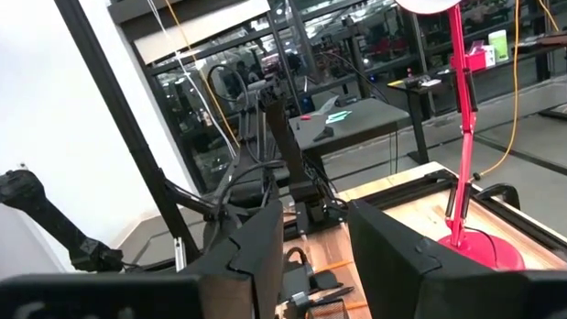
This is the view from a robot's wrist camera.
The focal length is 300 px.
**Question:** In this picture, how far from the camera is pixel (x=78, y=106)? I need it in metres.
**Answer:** About 2.971 m.

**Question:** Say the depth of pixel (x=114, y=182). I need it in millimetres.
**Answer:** About 3214 mm.

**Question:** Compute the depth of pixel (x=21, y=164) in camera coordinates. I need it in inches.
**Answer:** About 98.5 in.

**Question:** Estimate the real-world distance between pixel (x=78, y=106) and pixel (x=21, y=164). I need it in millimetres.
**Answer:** About 747 mm.

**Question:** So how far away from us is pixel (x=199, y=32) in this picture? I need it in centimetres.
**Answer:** About 351.0 cm.

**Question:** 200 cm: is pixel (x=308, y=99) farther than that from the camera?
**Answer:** Yes.

